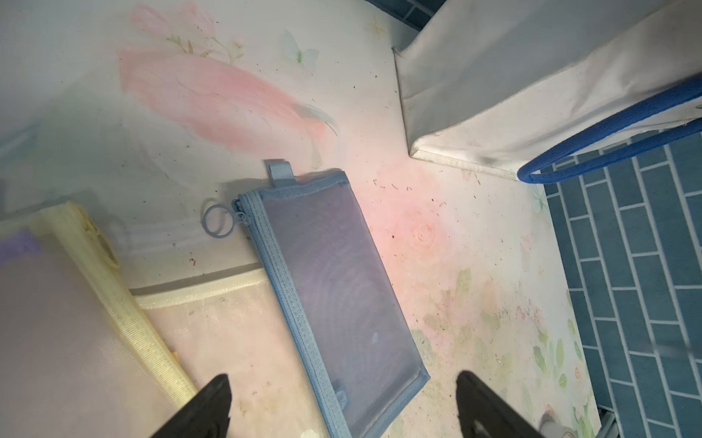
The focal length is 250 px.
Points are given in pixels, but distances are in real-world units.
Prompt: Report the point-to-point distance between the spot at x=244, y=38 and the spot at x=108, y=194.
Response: 17.5 cm

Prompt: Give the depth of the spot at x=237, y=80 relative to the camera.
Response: 22.6 cm

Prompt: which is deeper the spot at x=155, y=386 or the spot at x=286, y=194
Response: the spot at x=286, y=194

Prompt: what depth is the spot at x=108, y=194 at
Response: 15.8 cm

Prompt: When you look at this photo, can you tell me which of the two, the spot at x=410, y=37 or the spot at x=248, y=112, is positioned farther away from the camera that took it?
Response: the spot at x=410, y=37

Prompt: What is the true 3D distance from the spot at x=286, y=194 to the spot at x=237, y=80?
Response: 10.4 cm

